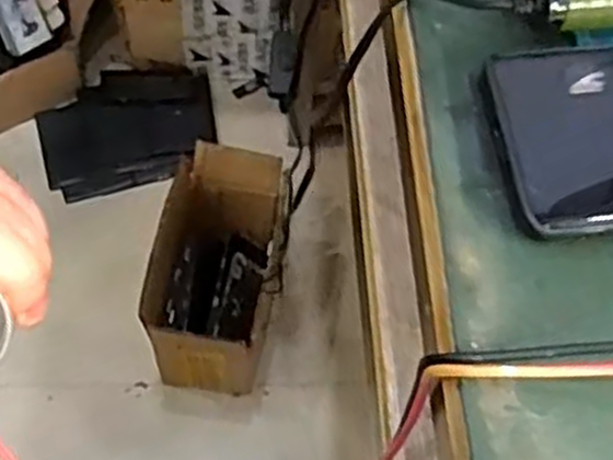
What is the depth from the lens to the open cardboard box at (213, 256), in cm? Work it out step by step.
Opposite edges: (241, 148), (188, 389)
Physical span across the view ≈ 29.4 cm
Span in pixels = √((241 - 188)² + (389 - 148)²) = 247 px
Focal length ≈ 860 px
Distance = focal length · physical span / span in pixels = 860 · 29.4 / 247 = 102.4 cm
